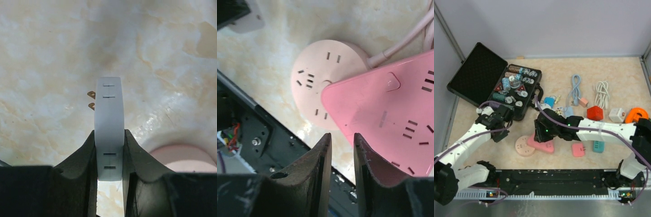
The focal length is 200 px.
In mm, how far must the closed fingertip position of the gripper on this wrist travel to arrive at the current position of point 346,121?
35

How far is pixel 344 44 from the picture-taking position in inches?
7.71

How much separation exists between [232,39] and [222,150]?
0.216 meters

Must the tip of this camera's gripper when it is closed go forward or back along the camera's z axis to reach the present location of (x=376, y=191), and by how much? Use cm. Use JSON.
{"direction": "back", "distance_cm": 9.3}

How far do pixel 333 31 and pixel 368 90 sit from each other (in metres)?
0.103

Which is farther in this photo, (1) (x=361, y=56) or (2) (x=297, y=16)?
(2) (x=297, y=16)

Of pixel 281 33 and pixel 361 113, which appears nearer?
pixel 361 113

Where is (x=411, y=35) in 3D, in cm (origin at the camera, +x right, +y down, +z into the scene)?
(8.1, -6.9, 17.5)

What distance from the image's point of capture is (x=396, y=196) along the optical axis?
4.4 cm

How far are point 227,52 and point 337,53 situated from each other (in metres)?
0.219

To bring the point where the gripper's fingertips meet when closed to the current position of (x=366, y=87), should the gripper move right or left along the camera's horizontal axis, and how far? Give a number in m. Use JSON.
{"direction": "right", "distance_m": 0.021}

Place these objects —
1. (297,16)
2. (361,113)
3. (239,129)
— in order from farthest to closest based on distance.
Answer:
(239,129)
(297,16)
(361,113)

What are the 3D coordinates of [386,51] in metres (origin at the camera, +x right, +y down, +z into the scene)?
(0.063, -0.058, 0.195)

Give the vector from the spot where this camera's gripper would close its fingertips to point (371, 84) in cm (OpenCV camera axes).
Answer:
(2.5, -4.2, 1.3)

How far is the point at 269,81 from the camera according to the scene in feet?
0.998

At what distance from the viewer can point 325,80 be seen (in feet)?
0.705

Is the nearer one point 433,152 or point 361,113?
point 433,152

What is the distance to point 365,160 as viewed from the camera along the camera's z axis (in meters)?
0.092

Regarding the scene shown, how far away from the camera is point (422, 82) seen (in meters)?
0.140

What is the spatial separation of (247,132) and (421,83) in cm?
29.4

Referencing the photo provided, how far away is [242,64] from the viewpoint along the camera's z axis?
326 mm

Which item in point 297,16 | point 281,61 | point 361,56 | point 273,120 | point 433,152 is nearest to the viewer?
point 433,152

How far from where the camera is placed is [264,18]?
0.280 metres

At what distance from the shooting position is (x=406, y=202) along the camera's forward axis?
39 mm

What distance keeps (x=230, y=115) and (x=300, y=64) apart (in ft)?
0.586

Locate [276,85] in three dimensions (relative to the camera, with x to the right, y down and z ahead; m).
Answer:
(-0.072, -0.034, 0.299)

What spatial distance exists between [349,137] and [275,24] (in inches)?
7.41
